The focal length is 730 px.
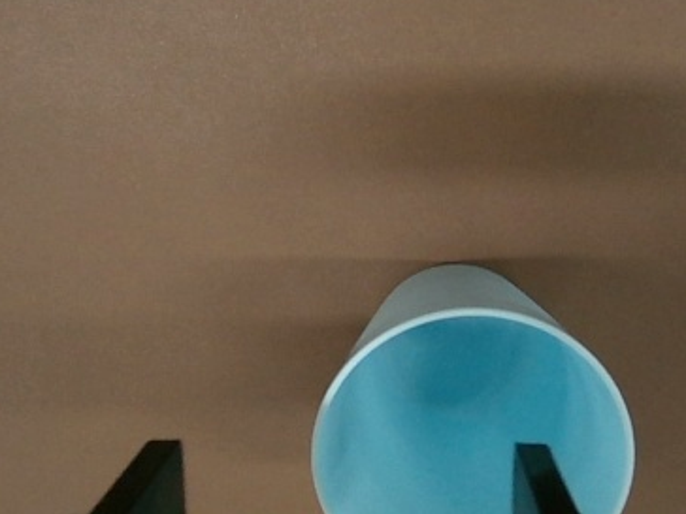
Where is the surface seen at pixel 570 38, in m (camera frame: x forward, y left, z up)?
(0.225, -0.072, 0.069)

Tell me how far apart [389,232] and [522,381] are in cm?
6.7

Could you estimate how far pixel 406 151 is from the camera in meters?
0.237

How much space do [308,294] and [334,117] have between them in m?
0.060

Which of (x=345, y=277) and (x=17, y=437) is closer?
(x=345, y=277)

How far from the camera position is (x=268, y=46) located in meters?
0.233

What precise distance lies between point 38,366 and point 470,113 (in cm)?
17.3

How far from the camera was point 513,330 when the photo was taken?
0.246 meters

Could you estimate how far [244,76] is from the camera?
0.774 feet

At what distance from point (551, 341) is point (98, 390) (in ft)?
0.516

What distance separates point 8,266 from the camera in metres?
0.257

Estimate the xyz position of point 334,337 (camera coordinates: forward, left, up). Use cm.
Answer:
(25.4, 0.3, -2.8)

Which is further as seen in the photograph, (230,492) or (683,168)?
(230,492)

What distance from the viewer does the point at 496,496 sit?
215mm

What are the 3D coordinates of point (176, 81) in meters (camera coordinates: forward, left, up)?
(0.238, 0.054, 0.057)

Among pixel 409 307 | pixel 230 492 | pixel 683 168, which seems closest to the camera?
pixel 409 307

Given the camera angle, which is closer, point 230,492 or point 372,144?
point 372,144

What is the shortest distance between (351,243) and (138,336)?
81 millimetres

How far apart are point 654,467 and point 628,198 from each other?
0.322 ft

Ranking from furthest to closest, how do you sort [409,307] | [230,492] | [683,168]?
[230,492], [683,168], [409,307]

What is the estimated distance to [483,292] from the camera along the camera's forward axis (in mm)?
192

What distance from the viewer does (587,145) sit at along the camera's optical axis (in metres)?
0.232

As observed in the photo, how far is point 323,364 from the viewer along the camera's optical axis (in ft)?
0.842
